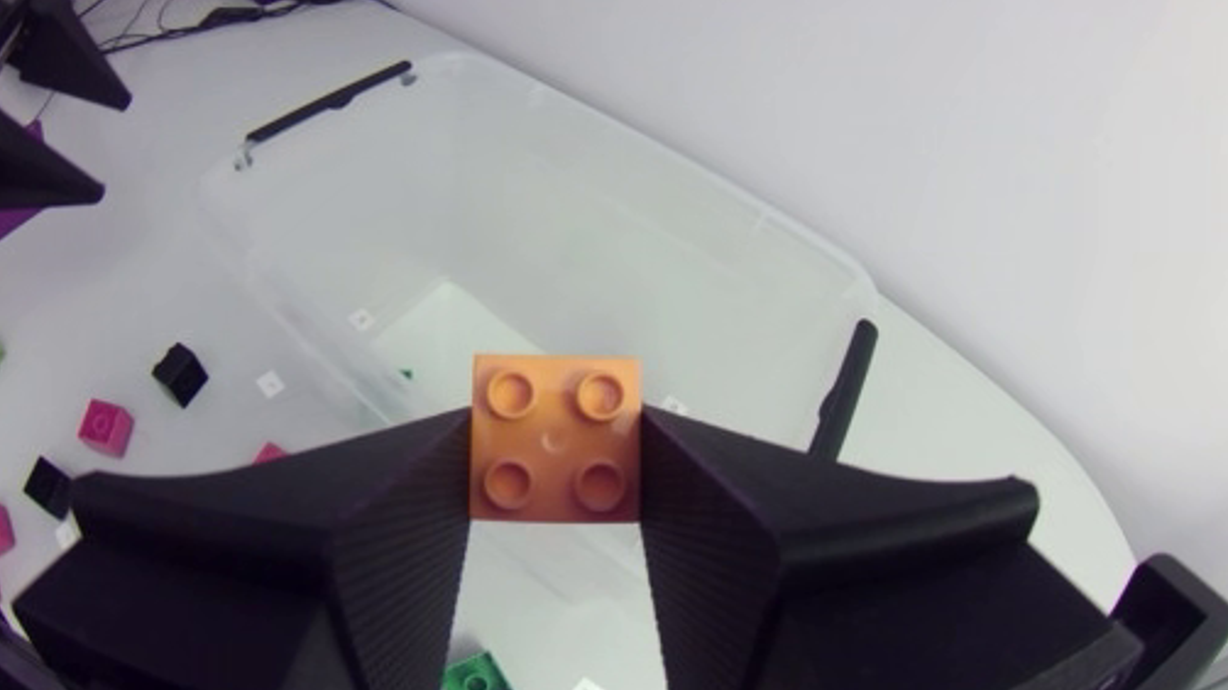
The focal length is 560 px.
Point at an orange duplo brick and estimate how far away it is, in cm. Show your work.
Location: (554, 436)
Edges: (553, 523), (557, 356)
Size in pixels = sqrt((557 - 553)^2 + (523 - 356)^2) = 167 px
Real size: about 3.1 cm
Distance = focal length * real size / size in pixels = 560 * 3.1 / 167 = 10.4 cm
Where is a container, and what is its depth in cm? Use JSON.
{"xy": [534, 179], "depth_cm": 32.8}
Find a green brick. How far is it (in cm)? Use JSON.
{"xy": [468, 688], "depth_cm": 22.2}
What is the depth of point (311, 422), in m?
0.328
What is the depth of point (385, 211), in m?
0.336
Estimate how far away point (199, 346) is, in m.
0.346
